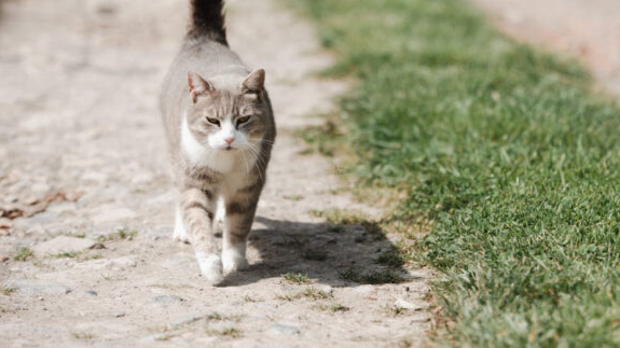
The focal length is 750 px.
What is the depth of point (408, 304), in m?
3.12
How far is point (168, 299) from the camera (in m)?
3.18
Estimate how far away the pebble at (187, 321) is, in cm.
296.1
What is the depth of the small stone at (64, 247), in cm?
372.7
